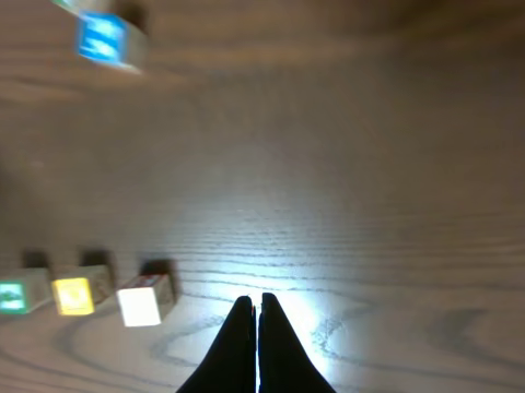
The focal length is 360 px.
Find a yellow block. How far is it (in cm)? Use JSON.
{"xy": [72, 288], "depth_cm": 28.4}
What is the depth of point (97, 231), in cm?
30.6
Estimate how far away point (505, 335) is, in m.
0.249
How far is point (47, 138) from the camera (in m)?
0.301
